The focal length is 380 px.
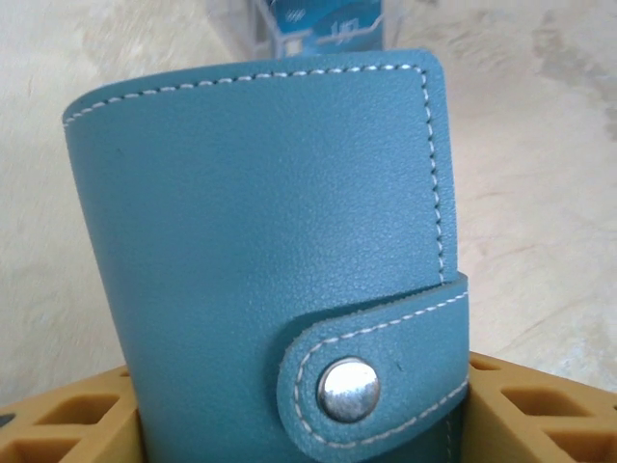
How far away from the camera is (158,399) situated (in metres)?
0.060

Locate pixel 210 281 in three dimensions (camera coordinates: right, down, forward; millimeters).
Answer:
(-14, 8, 56)

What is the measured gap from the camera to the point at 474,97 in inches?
12.44

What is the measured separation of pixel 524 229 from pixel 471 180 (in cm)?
5.1

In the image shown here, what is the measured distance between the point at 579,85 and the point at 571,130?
0.073 meters

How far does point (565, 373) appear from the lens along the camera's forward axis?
23.2 centimetres

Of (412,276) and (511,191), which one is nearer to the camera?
(412,276)

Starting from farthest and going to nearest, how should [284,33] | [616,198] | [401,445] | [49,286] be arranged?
[616,198]
[284,33]
[49,286]
[401,445]

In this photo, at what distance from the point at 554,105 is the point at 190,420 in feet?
1.338

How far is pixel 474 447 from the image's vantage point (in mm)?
67

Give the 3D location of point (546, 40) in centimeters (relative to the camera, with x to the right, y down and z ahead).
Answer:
(25.3, -19.6, 38.8)

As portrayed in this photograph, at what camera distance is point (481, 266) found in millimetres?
246

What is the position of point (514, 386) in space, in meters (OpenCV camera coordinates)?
(0.040, 0.030, 0.071)

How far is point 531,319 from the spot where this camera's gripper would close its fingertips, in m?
0.208

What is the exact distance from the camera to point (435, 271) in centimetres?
6.5

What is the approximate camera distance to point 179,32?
252 millimetres

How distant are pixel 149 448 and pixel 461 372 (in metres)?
0.056

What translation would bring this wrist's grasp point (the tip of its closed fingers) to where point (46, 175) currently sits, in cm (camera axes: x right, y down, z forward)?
(-13.2, -6.2, 9.6)

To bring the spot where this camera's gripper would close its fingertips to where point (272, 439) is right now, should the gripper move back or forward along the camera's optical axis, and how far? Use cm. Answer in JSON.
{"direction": "back", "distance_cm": 3.6}

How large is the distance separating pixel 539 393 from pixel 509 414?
0.55 inches

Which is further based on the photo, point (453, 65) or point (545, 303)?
point (453, 65)

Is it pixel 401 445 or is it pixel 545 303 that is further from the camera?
pixel 545 303

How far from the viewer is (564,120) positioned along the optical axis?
0.341 metres

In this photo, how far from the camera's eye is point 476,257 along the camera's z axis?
0.814 feet

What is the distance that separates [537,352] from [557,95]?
0.840 ft

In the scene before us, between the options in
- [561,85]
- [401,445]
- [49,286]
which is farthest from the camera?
[561,85]

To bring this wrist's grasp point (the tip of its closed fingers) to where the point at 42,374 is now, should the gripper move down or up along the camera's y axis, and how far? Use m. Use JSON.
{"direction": "down", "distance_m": 0.027}
